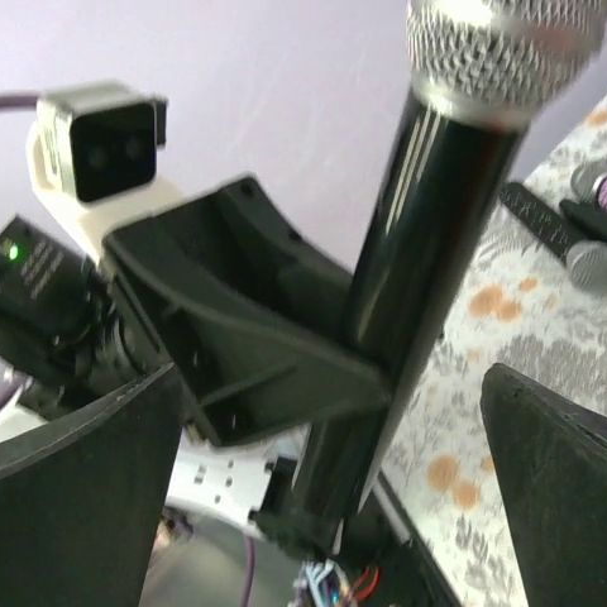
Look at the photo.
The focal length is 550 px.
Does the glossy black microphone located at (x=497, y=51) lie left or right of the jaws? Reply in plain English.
Right for the glossy black microphone located at (x=497, y=51).

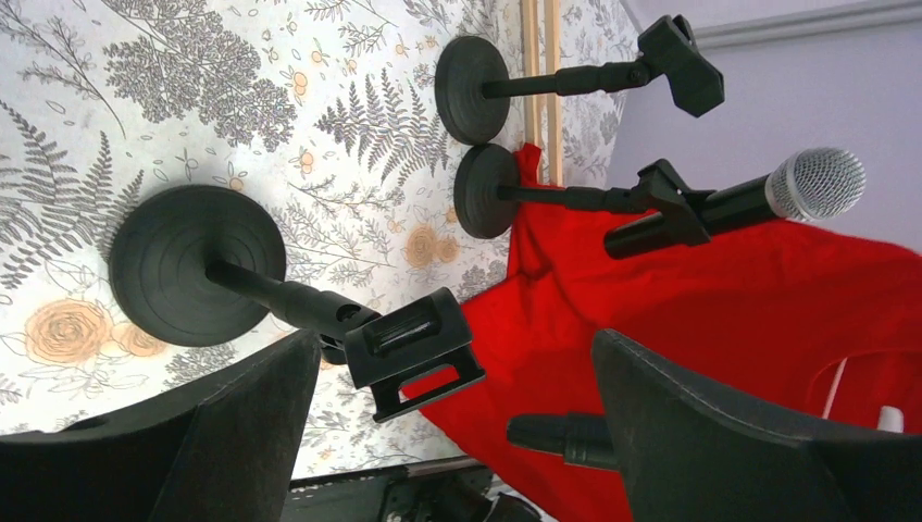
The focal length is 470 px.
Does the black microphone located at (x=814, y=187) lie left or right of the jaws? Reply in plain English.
Right for the black microphone located at (x=814, y=187).

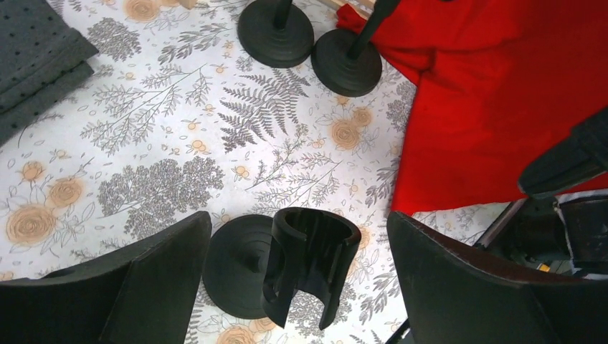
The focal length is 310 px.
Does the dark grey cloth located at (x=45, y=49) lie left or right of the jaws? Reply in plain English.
Left for the dark grey cloth located at (x=45, y=49).

